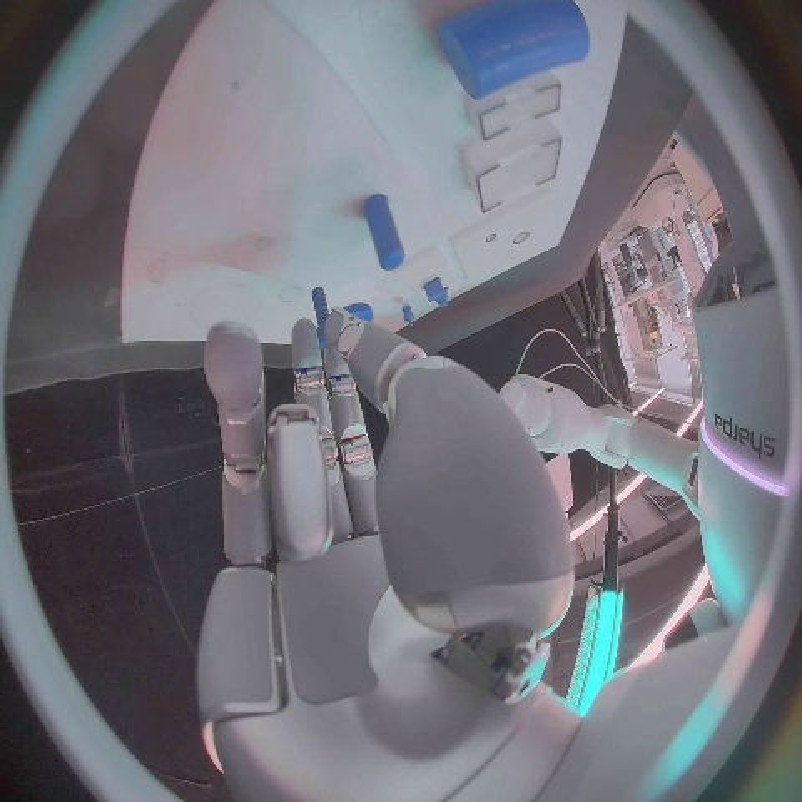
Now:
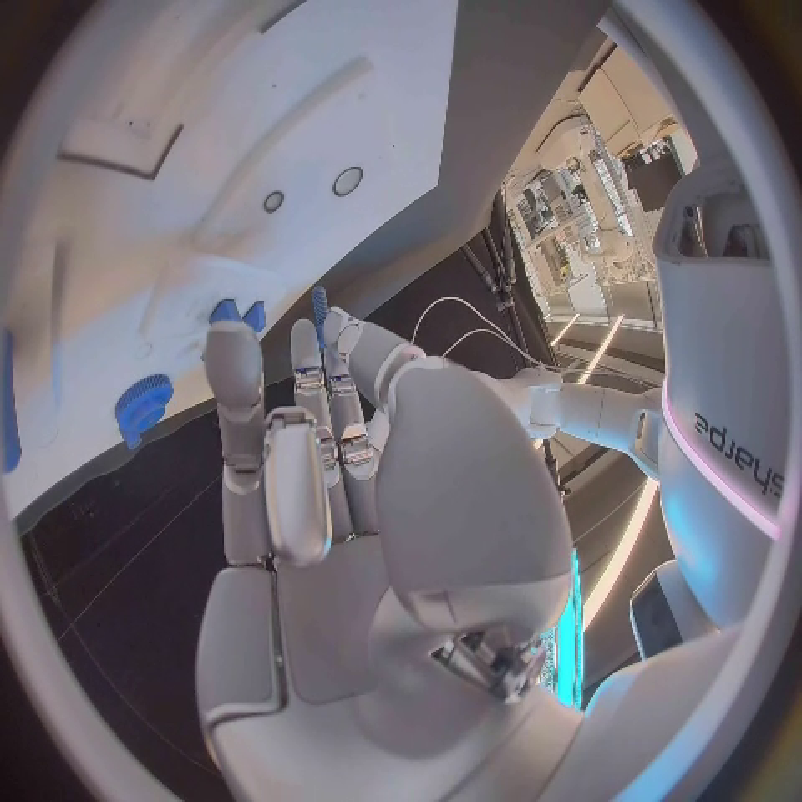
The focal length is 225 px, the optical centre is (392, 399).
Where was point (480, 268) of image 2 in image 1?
[574, 313]
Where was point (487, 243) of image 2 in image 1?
[582, 292]
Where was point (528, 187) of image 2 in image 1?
[624, 243]
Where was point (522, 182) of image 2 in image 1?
[618, 237]
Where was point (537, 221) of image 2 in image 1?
[631, 279]
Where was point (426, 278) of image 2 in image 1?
[529, 312]
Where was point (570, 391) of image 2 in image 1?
[640, 428]
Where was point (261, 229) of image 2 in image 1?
[476, 245]
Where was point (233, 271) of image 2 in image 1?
[451, 261]
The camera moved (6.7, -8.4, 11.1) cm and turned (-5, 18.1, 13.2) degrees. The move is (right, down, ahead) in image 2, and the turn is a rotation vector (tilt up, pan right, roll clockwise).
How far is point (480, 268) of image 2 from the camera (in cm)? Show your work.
In image 1: (574, 313)
Lens distortion: too large to triangulate
Depth by eye ~ 59.8 cm
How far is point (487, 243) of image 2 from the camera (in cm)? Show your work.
In image 1: (582, 292)
Lens distortion: too large to triangulate
Depth by eye ~ 62.7 cm
